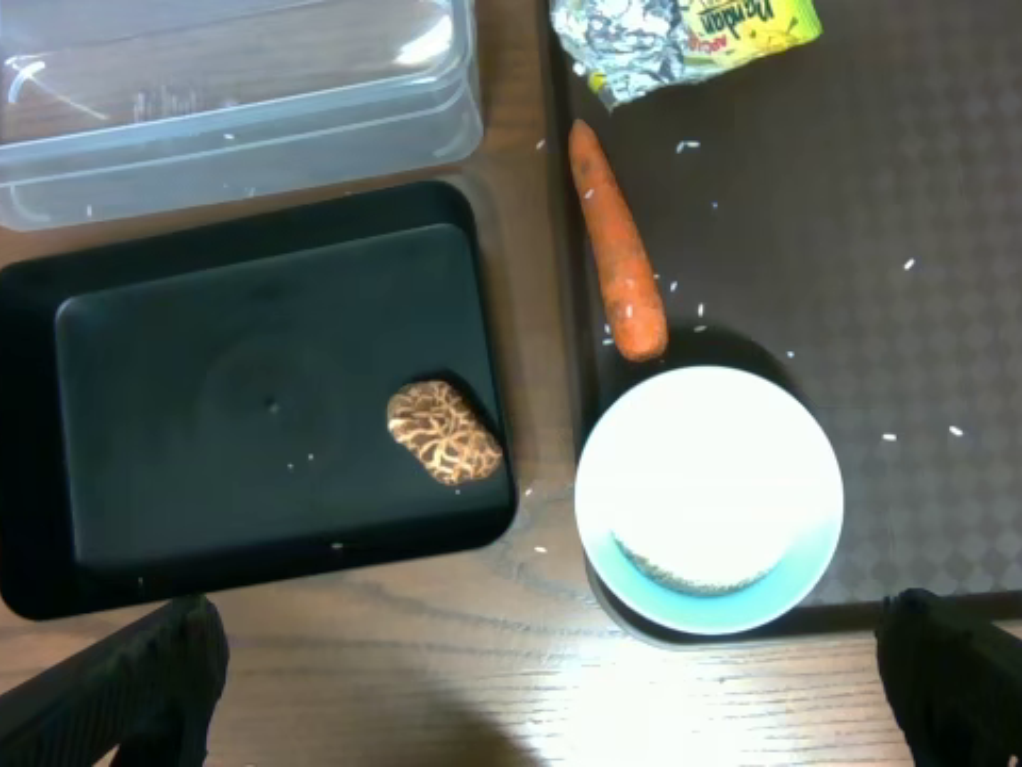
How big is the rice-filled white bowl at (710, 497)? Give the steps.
True span ≈ 12.1 cm
Edge pixels: (575, 500), (842, 500)
Apparent span = 842 - 575 = 267 px
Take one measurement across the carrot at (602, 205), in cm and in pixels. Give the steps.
True span ≈ 13.3 cm
Edge pixels: (577, 122), (649, 357)
Apparent span = √((649 - 577)² + (357 - 122)²) = 246 px
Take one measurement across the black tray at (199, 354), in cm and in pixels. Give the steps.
True span ≈ 19.6 cm
Edge pixels: (207, 228), (265, 579)
Apparent span = √((265 - 207)² + (579 - 228)²) = 356 px
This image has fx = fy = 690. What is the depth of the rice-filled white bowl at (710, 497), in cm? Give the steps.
Depth = focal length × true span / apparent span = 690 × 12.1 / 267 = 31.3 cm
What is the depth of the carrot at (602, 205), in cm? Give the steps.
Depth = focal length × true span / apparent span = 690 × 13.3 / 246 = 37.3 cm
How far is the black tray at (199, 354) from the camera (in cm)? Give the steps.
Depth = focal length × true span / apparent span = 690 × 19.6 / 356 = 38.0 cm
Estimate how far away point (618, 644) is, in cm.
35.5
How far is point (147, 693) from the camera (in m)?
0.078
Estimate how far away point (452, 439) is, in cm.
34.8
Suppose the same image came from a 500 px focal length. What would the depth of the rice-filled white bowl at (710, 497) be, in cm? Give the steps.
Depth = focal length × true span / apparent span = 500 × 12.1 / 267 = 22.7 cm
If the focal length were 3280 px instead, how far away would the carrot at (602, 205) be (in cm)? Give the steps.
Depth = focal length × true span / apparent span = 3280 × 13.3 / 246 = 177.3 cm
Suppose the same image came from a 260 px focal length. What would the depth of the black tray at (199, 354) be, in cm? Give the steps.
Depth = focal length × true span / apparent span = 260 × 19.6 / 356 = 14.3 cm
